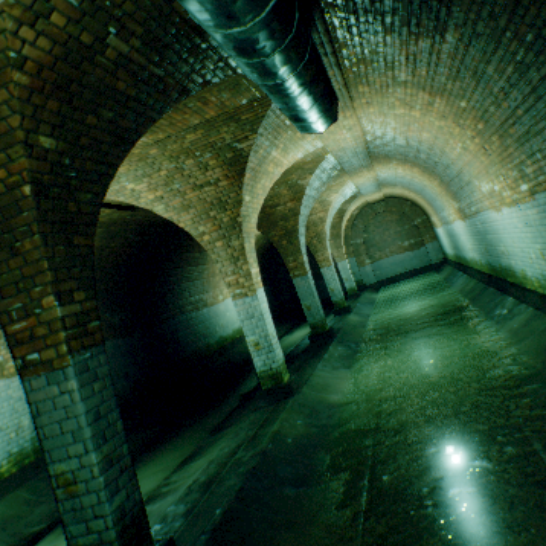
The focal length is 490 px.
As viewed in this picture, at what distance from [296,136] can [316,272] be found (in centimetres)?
2032

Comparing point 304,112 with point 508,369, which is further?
point 508,369

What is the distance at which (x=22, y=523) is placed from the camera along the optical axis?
8033mm

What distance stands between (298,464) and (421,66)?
5208 millimetres

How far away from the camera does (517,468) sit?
4.86m

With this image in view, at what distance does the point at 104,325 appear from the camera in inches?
500

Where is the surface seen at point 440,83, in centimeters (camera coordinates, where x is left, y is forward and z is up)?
(-231, 642, 265)

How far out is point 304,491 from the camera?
553cm

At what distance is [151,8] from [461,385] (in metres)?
6.74

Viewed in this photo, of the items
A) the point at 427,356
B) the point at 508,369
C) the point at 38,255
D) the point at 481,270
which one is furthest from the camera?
the point at 481,270

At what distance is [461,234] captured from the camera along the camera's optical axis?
15820 millimetres

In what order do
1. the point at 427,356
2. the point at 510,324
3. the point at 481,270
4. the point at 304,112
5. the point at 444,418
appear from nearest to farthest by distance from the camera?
the point at 304,112 → the point at 444,418 → the point at 510,324 → the point at 427,356 → the point at 481,270

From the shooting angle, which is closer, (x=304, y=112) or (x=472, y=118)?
(x=304, y=112)

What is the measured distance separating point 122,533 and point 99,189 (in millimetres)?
2735

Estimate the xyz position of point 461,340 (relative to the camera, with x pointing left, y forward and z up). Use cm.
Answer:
(-392, 1037, -133)

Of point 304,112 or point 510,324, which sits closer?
point 304,112

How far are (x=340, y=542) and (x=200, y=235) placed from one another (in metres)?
5.40

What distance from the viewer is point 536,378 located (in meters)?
6.39

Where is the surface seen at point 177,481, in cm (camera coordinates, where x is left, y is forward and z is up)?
(136, 749, -291)

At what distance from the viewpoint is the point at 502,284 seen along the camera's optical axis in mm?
11400

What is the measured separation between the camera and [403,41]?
543 cm

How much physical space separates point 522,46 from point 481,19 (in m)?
0.45

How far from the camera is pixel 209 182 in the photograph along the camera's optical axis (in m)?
7.97
